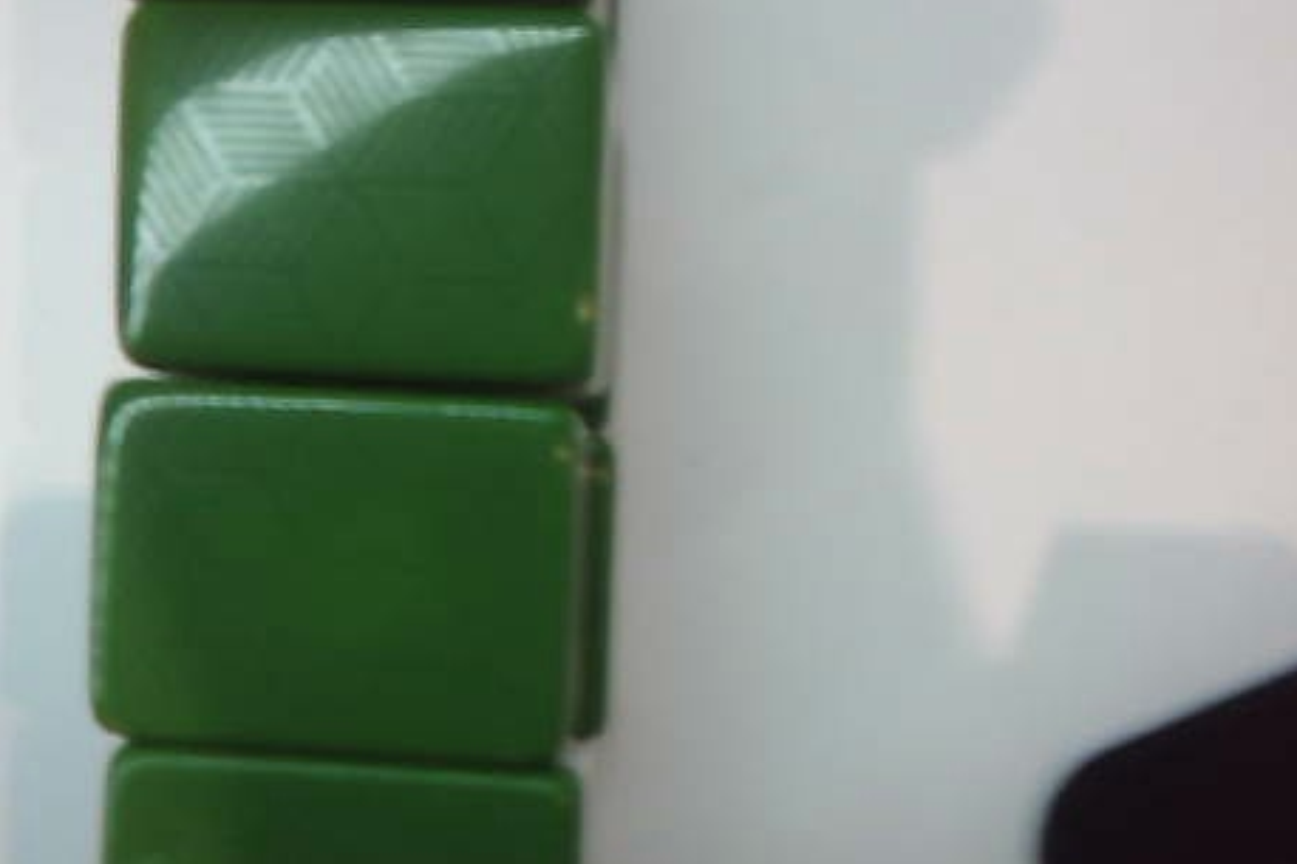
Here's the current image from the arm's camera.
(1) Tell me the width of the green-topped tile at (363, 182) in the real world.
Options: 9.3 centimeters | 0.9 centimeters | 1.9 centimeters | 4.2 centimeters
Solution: 4.2 centimeters
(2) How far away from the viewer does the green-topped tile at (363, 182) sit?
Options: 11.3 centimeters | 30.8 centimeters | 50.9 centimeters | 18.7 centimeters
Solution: 11.3 centimeters
